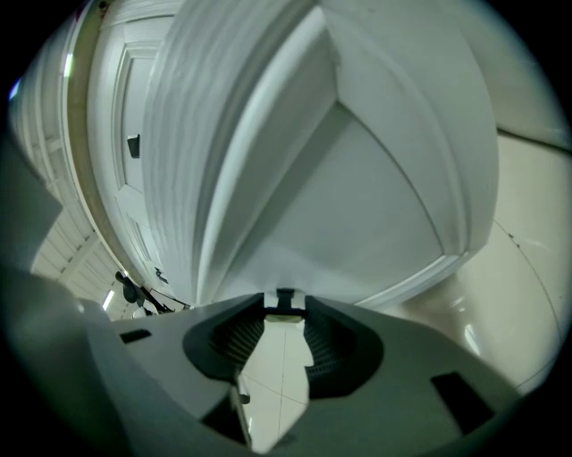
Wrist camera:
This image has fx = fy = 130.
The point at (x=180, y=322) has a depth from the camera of 44 millimetres.
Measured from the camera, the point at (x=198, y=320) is 49 millimetres away.
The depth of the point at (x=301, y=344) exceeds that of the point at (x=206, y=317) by 389 millimetres.
